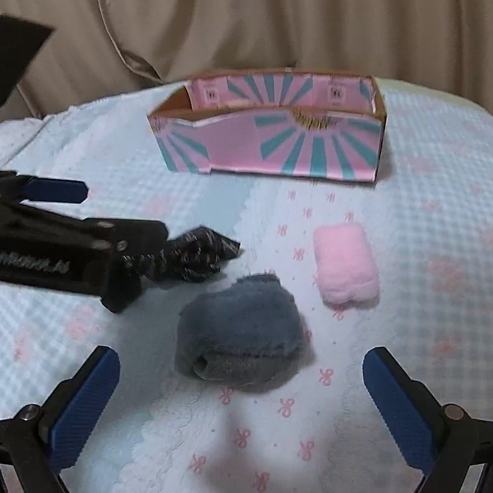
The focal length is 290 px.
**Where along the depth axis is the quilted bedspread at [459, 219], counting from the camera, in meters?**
around 0.274 meters

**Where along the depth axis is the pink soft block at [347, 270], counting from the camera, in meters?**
around 0.228 meters

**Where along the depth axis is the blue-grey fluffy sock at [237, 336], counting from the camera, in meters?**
around 0.170 meters

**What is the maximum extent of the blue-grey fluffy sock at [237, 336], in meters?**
around 0.090 meters

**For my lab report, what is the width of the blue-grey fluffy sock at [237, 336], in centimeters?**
around 6.4 centimeters

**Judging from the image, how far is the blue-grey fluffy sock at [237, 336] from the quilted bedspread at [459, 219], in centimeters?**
around 30.5 centimeters

